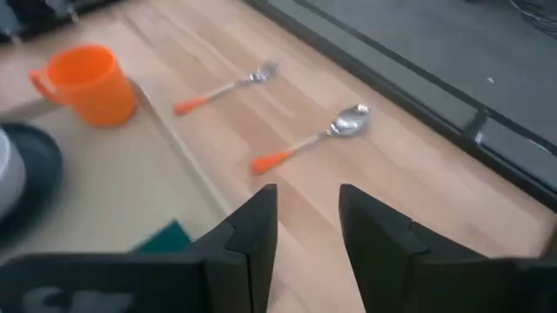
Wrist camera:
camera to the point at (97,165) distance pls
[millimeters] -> 391 millimeters
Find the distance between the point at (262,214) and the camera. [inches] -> 3.1 inches
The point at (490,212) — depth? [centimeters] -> 38.4 centimeters
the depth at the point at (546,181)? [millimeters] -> 398 millimeters
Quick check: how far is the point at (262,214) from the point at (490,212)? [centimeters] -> 43.3 centimeters
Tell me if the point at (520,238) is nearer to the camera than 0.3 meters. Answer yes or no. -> no
